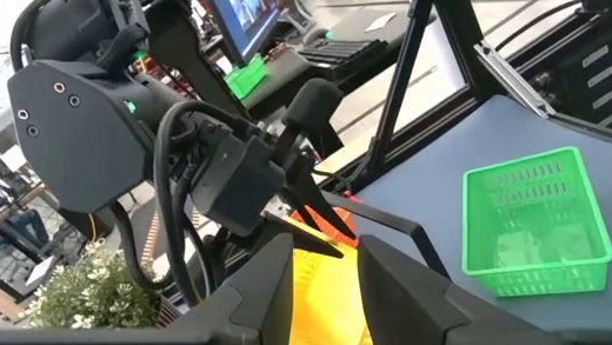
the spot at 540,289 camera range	34.4 centimetres
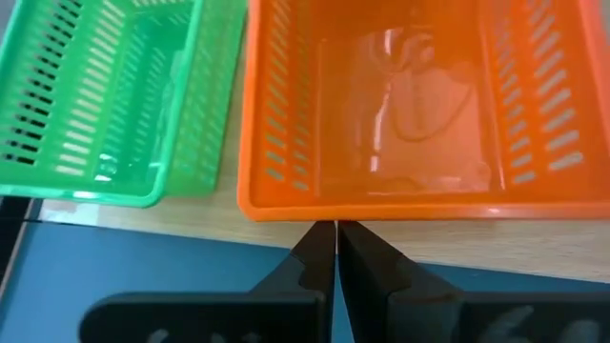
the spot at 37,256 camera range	24.2 centimetres
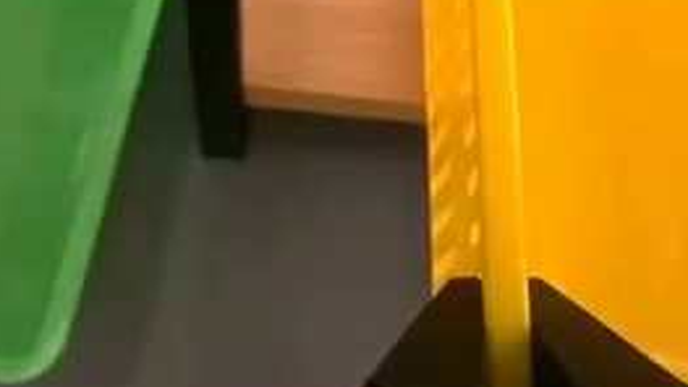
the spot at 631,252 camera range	17.2 centimetres
